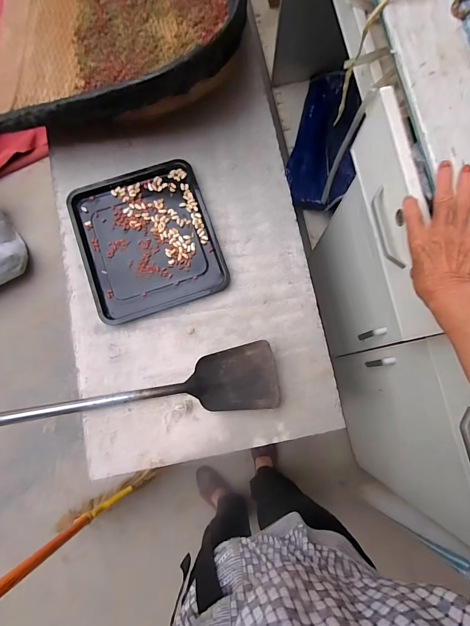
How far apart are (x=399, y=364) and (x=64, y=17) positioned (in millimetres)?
1040

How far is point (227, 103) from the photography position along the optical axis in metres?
0.751

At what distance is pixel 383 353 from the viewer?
74.2cm

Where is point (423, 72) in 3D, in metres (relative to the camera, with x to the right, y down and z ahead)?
(0.261, -0.330, 0.480)

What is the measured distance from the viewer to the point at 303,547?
1.320 feet

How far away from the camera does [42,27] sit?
767 millimetres

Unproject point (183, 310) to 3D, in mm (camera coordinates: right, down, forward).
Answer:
(-101, -3, 662)

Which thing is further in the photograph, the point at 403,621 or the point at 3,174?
the point at 3,174

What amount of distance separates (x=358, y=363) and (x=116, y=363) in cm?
64.0

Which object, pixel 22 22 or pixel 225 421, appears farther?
pixel 22 22

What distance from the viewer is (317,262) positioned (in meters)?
1.065

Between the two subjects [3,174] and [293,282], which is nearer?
[293,282]

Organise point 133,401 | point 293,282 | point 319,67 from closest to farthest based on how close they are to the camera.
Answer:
point 133,401
point 293,282
point 319,67

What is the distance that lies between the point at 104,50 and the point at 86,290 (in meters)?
0.532

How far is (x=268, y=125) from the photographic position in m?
0.740

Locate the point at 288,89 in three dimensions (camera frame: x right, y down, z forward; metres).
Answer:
(0.201, -0.833, 1.305)

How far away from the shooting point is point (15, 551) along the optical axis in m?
1.118

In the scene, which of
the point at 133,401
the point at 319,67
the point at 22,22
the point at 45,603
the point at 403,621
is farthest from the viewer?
the point at 45,603

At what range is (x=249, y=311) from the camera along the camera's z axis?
2.173 feet

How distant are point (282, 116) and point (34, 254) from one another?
1112 mm

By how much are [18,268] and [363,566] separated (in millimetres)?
1351

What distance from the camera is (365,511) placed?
958 millimetres

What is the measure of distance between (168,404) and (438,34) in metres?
0.709
